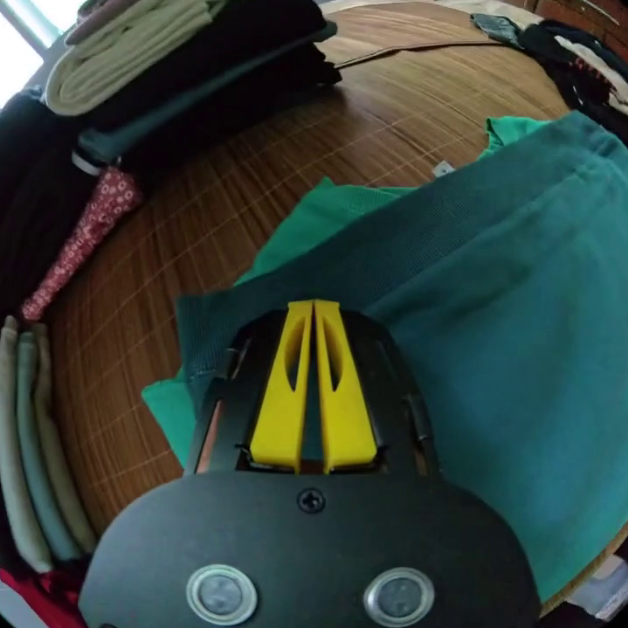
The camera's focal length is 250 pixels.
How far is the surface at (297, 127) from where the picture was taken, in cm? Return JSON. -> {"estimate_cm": 32.4}
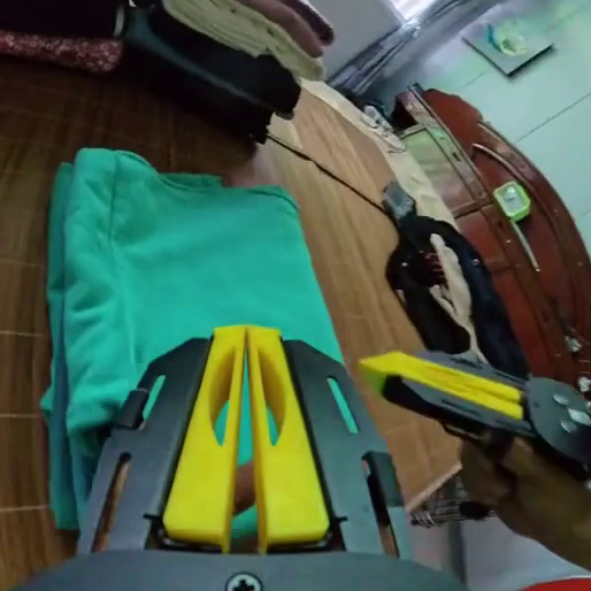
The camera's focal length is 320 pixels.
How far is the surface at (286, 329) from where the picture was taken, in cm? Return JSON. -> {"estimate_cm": 41.2}
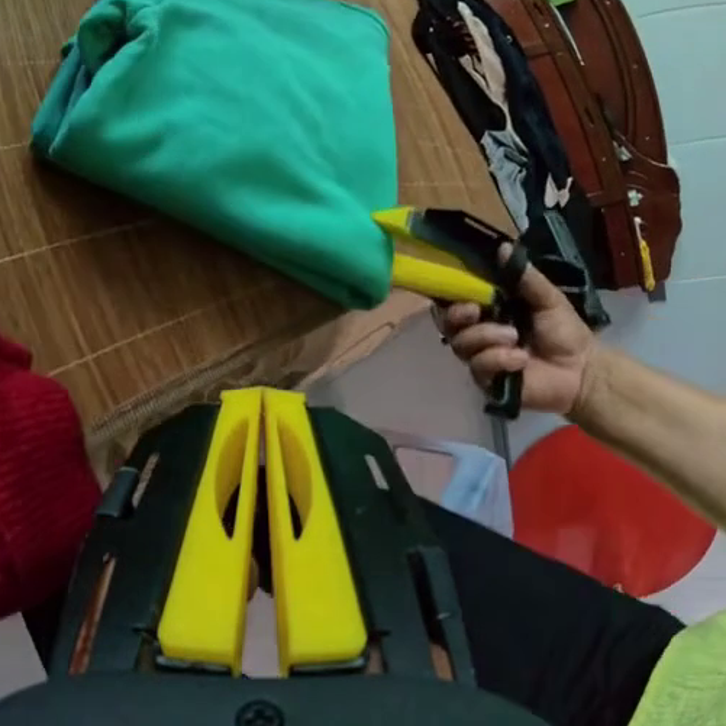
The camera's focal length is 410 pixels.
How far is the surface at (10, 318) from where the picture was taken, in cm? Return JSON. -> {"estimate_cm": 19.7}
